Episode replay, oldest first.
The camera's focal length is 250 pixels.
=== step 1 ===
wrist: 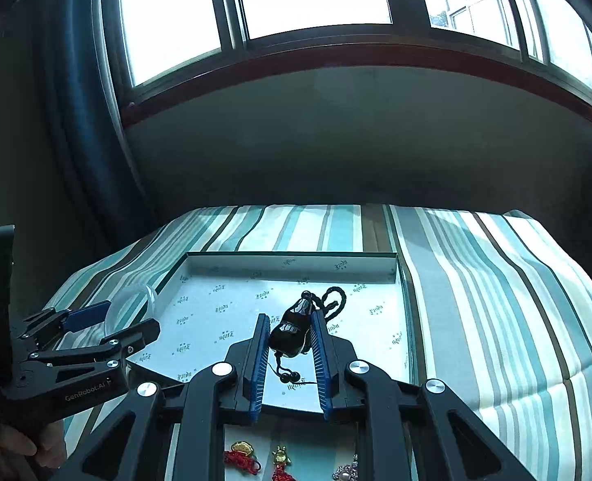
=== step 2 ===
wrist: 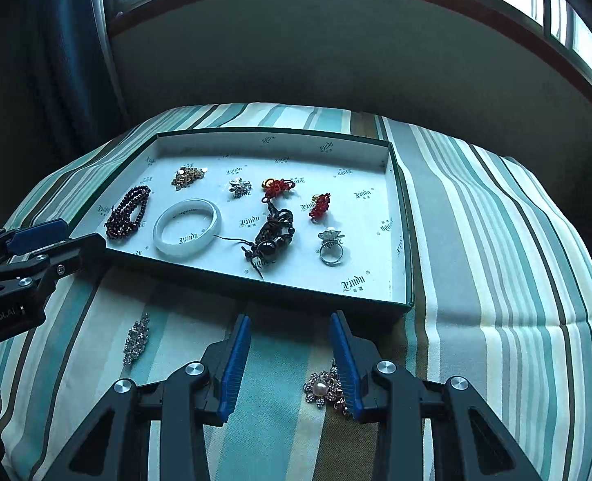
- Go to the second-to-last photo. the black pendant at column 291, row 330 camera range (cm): 11.0
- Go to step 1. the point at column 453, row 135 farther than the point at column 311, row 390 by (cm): 37.6
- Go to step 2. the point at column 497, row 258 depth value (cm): 20.0
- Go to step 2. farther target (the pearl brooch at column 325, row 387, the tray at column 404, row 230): tray
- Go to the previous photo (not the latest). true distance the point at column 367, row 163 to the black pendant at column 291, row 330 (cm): 69.4
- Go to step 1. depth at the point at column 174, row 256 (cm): 48.5
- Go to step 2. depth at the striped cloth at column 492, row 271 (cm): 19.0
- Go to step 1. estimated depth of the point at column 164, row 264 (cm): 46.4
